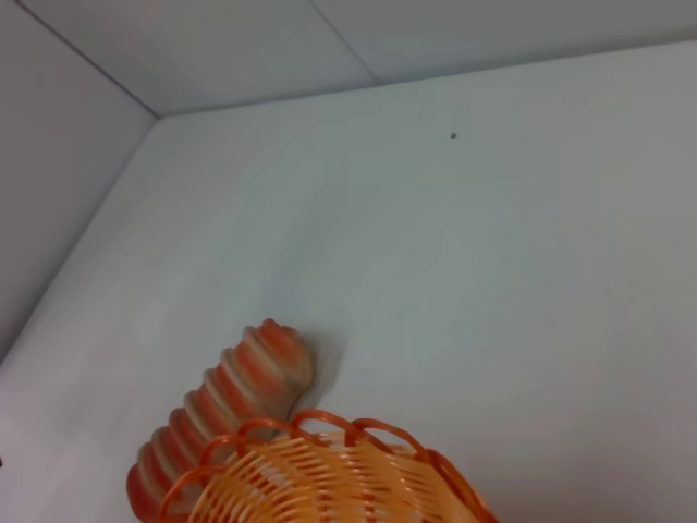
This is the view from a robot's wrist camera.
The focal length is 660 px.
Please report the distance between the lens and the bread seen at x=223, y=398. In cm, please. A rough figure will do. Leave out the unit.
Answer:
40
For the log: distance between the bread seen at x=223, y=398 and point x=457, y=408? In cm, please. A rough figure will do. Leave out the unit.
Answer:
15
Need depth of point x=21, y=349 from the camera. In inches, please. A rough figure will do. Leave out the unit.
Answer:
30
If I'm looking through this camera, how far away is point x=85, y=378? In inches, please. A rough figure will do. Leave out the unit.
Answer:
24
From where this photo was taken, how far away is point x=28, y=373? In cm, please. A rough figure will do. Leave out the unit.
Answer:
71
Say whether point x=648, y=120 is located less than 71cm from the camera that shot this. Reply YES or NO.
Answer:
YES.
